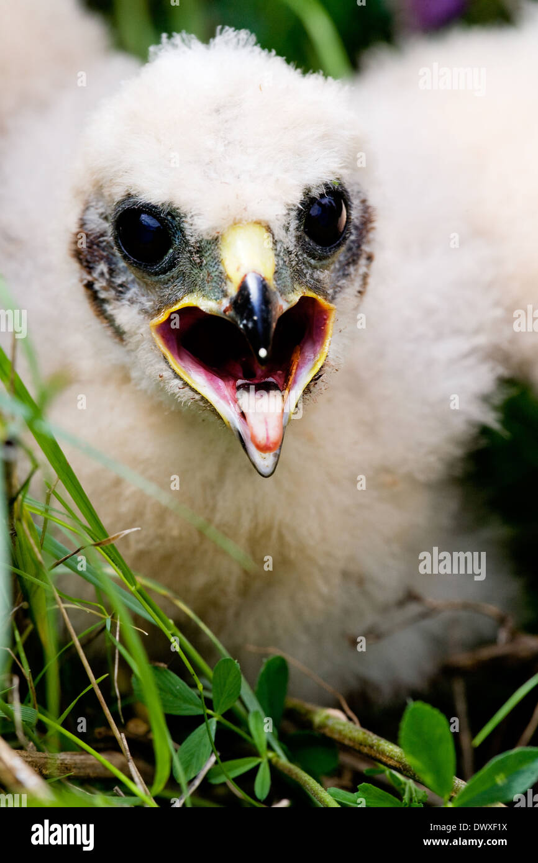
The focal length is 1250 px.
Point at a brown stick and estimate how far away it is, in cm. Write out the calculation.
Position in the image: (79, 763)
Edge pixels: (11, 750), (151, 769)
Apparent size = sqrt((151 - 11)^2 + (769 - 750)^2) = 141 px
True size: about 2.2 cm
Depth = focal length * true size / apparent size = 1250 * 2.2 / 141 = 19.5 cm
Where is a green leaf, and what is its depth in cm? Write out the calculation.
Position in the image: (429, 747)
Edge pixels: (414, 701), (445, 798)
Apparent size = sqrt((445 - 414)^2 + (798 - 701)^2) = 102 px
True size: about 1.4 cm
Depth = focal length * true size / apparent size = 1250 * 1.4 / 102 = 17.2 cm
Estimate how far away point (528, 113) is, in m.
0.257
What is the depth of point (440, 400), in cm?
23.6
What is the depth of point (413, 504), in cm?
24.2
